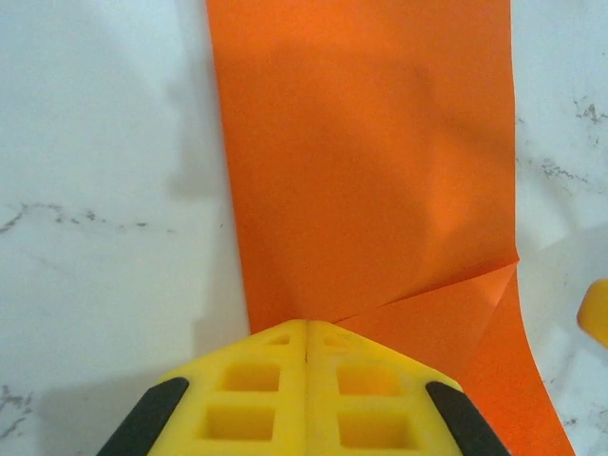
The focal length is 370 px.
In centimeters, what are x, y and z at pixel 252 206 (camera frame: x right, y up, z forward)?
(-1.1, 0.4, 8.4)

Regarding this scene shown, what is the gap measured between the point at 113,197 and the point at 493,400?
0.450ft

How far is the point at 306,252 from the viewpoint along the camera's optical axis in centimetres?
9.2

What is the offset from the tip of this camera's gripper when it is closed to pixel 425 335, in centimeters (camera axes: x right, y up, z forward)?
(3.7, -0.4, 1.9)

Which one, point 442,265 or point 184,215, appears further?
point 442,265

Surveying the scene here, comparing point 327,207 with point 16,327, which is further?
point 327,207

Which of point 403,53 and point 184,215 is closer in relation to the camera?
point 184,215

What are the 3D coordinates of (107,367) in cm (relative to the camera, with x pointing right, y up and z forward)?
(-3.9, -2.8, 7.4)

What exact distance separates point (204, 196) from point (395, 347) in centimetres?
7.1

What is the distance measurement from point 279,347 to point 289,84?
58 mm

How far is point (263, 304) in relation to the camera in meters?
0.088

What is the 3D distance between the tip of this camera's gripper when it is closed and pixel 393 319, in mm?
28

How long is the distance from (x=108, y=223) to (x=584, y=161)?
167mm

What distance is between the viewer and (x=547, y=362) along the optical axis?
147 millimetres

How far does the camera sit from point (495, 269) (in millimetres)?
126

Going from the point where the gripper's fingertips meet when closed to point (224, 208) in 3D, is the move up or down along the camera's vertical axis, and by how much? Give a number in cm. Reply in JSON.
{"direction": "up", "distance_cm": 3.4}

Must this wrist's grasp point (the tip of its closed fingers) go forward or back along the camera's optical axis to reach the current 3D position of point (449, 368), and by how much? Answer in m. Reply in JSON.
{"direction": "forward", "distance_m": 0.025}

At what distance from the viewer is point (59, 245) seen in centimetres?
6.8

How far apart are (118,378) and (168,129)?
0.052m

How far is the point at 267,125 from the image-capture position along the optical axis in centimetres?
8.4

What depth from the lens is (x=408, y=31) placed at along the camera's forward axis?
0.325 ft

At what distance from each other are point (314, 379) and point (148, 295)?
38mm

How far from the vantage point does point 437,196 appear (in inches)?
4.32

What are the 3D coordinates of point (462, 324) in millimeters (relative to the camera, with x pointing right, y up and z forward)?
(52, -32, 120)

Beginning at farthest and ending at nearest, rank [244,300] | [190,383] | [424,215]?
[424,215], [244,300], [190,383]

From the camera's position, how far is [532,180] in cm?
13.1

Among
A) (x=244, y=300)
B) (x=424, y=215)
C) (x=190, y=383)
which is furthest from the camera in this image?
(x=424, y=215)
